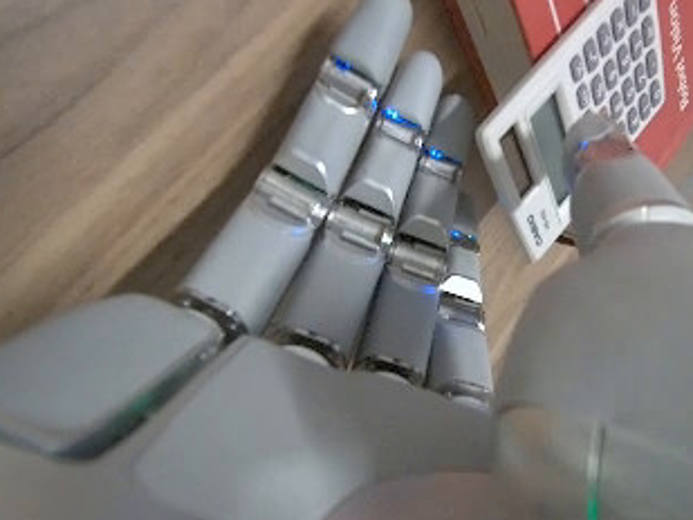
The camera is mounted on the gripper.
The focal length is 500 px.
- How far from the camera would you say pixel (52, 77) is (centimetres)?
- 12.4 centimetres
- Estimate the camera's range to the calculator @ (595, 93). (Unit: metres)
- 0.148 metres
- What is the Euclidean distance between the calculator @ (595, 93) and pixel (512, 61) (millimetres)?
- 29 millimetres
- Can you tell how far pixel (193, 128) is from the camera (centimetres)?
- 14.1 centimetres
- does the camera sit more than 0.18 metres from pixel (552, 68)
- No
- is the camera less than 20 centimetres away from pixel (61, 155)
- Yes
